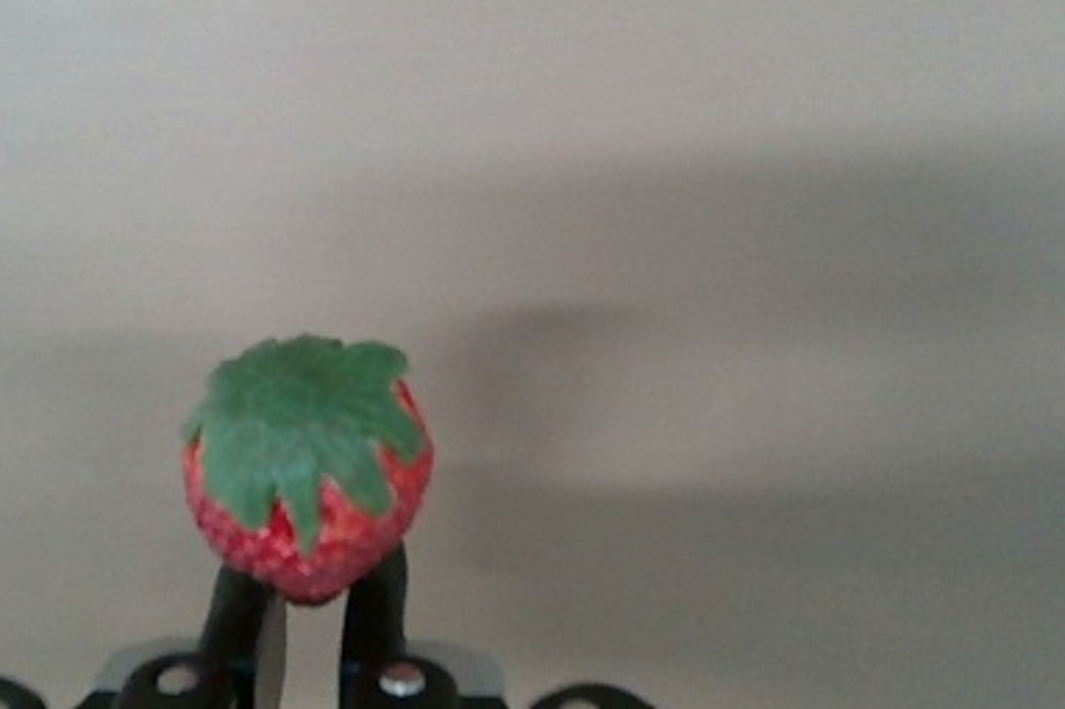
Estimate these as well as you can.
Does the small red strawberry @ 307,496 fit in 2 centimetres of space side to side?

no

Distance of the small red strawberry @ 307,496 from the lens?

approximately 12.9 centimetres

